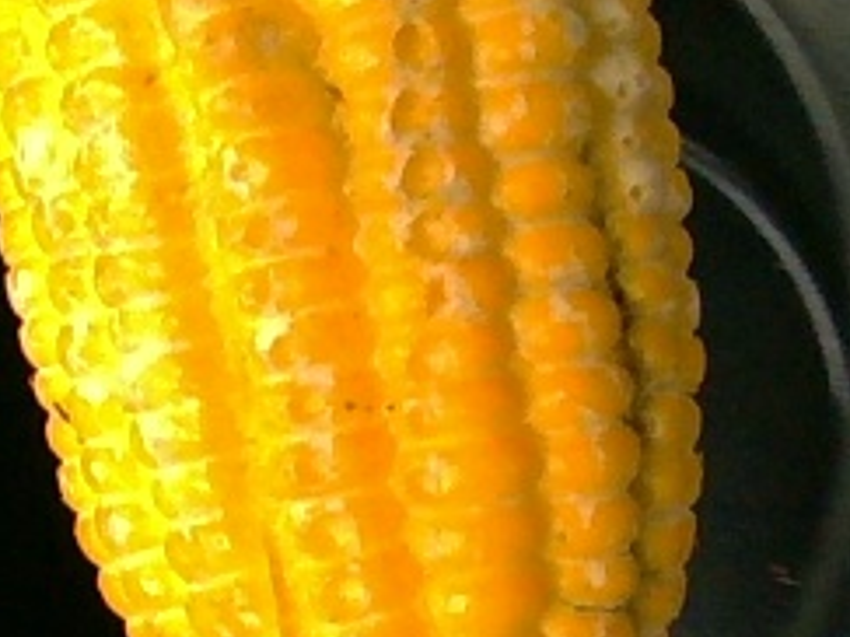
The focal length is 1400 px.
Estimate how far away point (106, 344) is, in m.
0.093
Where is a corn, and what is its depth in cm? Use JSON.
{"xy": [320, 96], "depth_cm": 8.6}
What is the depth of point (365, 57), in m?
0.085
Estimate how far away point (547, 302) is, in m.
0.087
